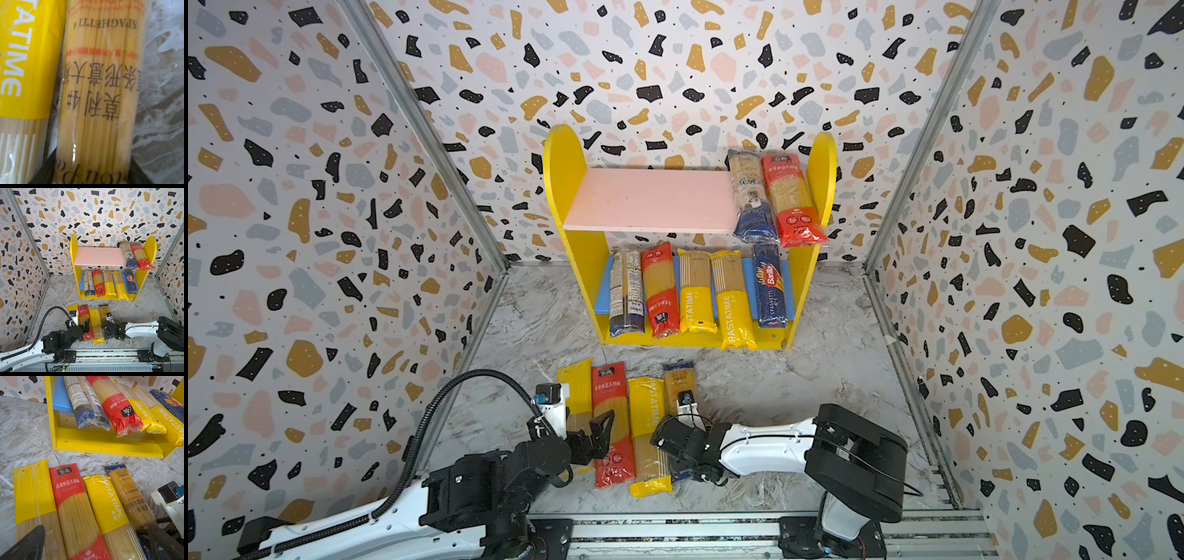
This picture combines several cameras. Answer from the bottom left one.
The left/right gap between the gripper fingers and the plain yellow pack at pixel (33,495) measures 14.4 cm left.
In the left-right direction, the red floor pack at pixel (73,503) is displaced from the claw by 5.5 cm left.
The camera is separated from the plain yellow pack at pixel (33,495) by 23.8 cm.
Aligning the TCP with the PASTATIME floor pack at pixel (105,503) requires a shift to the right.
